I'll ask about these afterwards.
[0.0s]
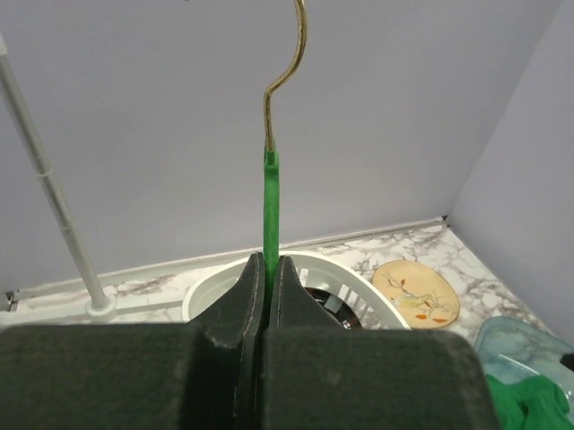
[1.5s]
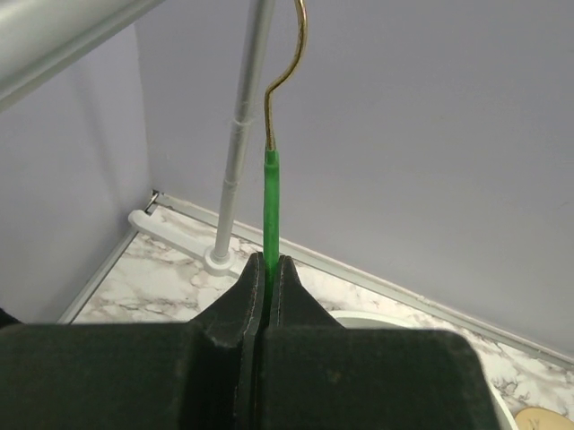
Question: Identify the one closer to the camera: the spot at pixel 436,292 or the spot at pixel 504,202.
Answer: spot at pixel 504,202

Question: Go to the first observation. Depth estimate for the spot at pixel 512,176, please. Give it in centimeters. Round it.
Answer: 90

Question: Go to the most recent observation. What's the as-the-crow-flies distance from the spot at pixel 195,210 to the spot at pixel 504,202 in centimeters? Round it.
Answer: 57

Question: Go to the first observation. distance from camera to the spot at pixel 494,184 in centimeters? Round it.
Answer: 95

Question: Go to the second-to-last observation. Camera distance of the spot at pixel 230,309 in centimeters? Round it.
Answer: 9

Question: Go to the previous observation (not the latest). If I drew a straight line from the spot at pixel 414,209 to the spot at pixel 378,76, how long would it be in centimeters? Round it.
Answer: 46

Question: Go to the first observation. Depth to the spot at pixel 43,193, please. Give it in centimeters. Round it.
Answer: 64

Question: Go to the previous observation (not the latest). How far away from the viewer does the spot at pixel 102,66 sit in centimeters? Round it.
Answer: 54

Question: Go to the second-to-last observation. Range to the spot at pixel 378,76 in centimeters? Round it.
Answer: 70

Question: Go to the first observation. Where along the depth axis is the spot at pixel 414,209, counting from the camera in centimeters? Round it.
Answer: 103

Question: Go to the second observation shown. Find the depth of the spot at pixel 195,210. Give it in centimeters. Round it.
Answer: 74

